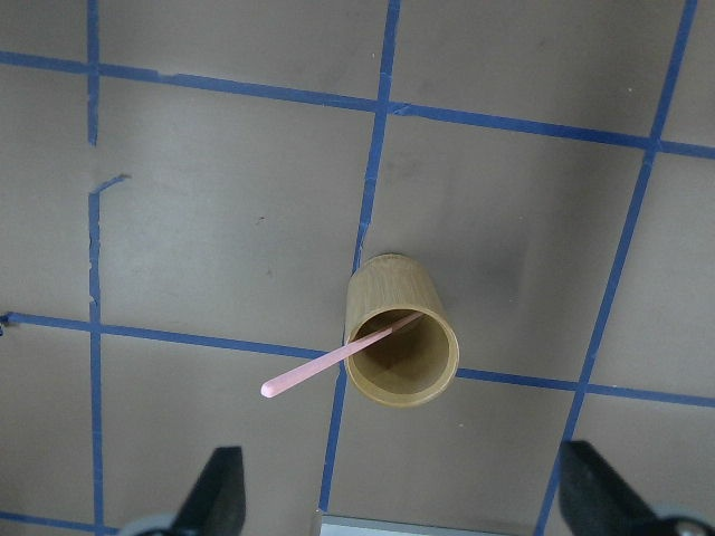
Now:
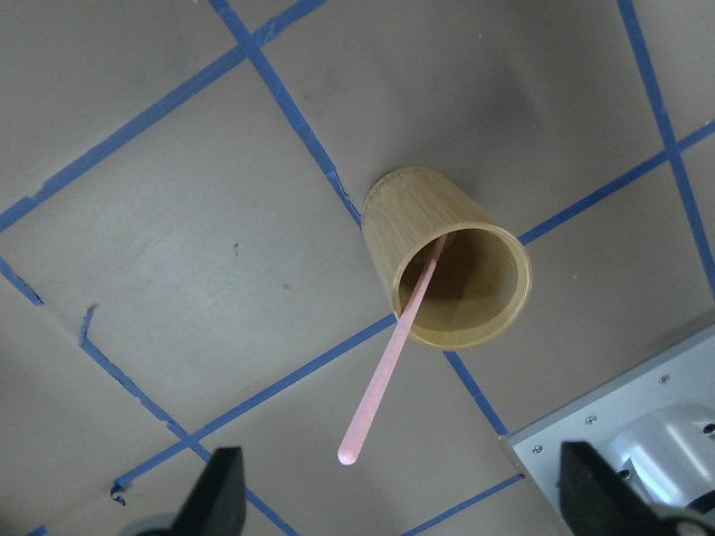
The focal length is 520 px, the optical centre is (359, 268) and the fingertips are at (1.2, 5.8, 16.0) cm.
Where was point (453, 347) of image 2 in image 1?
[363, 392]
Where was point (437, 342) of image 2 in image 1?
[356, 380]
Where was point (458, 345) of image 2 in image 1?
[368, 394]
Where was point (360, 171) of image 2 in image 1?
[382, 238]
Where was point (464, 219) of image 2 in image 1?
[437, 313]
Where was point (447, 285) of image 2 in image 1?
[382, 355]
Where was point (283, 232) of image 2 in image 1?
[300, 236]
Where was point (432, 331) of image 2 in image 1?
[358, 371]
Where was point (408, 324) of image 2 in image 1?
[352, 350]
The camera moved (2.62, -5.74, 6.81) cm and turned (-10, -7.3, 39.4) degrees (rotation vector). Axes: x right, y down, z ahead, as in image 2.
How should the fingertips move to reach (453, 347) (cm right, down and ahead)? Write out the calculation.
Same point in image 1: (363, 392)
Lens distortion: small
Without the rotation = (363, 392) rotated by (10, 7.3, -39.4) degrees = (472, 255)
Disparity in y = 255 − 347 = -92 px
Pixels from centre = 255 − 268 = -13 px
Depth = (focal length × move down − pixels from centre × move ahead) / disparity = (520 × (-5.74) − (-13) × 6.81) / (-92) = (-2984.8 − (-88.53)) / (-92) = -2896.27 / (-92) = 31.5 cm
Right of the camera = (x − centre x) × depth / focal length = (453 − 359) × 31.5 / 520 = 5.7 cm
Down from the camera = (y − centre y) × depth / focal length = (347 − 268) × 31.5 / 520 = 4.8 cm
From the fingertips = (right, down, depth) − fingertips = (5.7, 4.8, 31.5) − (1.2, 5.8, 16.0) = (4.5, -1.0, 15.5) cm
If I closed now, would that point be between the fingertips? no
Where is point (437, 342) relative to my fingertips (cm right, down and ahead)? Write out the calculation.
Same point in image 1: (356, 380)
Lens distortion: small
Without the rotation = (356, 380) rotated by (10, 7.3, -39.4) degrees = (459, 250)
Disparity in y = 250 − 342 = -92 px
Pixels from centre = 250 − 268 = -18 px
Depth = (focal length × move down − pixels from centre × move ahead) / disparity = (520 × (-5.74) − (-18) × 6.81) / (-92) = (-2984.8 − (-122.58)) / (-92) = -2862.22 / (-92) = 31.1 cm
Right of the camera = (x − centre x) × depth / focal length = (437 − 359) × 31.1 / 520 = 4.7 cm
Down from the camera = (y − centre y) × depth / focal length = (342 − 268) × 31.1 / 520 = 4.4 cm
From the fingertips = (right, down, depth) − fingertips = (4.7, 4.4, 31.1) − (1.2, 5.8, 16.0) = (3.5, -1.4, 15.1) cm
If I closed now, would that point be between the fingertips? no
